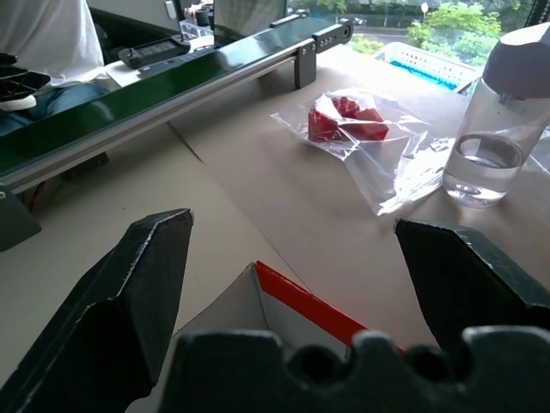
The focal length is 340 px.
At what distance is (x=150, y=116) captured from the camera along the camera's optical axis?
396 mm

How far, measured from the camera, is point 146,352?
0.06m

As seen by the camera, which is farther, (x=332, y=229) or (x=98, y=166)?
(x=98, y=166)

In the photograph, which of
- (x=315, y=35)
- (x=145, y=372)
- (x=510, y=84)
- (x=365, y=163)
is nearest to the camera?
(x=145, y=372)

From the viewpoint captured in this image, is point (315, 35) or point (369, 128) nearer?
point (369, 128)

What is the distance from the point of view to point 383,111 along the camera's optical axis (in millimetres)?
422

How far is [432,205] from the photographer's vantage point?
0.31m

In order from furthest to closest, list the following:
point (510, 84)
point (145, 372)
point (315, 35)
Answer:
point (315, 35)
point (510, 84)
point (145, 372)

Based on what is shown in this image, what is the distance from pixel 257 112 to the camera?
1.539 ft

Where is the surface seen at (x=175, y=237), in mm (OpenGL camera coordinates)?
(-24, -8, -86)

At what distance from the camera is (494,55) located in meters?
0.25

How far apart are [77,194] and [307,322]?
323 mm

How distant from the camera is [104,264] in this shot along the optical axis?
2.50 inches

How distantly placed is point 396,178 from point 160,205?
9.57 inches

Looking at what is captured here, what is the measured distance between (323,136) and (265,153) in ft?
0.23

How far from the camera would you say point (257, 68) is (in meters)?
0.47

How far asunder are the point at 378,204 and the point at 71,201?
324 mm

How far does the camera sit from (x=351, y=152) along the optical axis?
353 millimetres

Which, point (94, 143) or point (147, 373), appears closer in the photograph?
point (147, 373)

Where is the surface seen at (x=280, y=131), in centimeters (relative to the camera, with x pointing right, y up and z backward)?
(1.0, 9.4, -42.7)

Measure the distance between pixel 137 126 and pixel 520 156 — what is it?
0.38m

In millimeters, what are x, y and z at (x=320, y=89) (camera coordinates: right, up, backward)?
(71, 173, -501)

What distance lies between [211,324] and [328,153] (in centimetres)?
24.1
